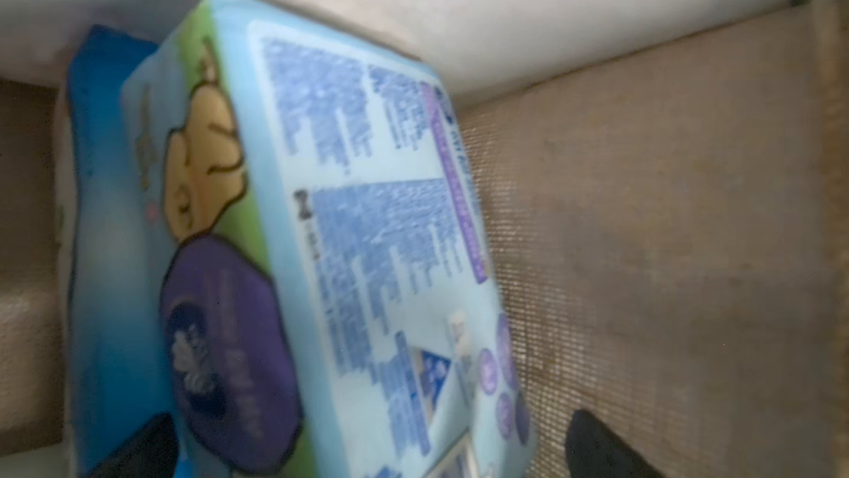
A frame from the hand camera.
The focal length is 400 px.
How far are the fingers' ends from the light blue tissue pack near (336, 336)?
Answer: 2.7 centimeters
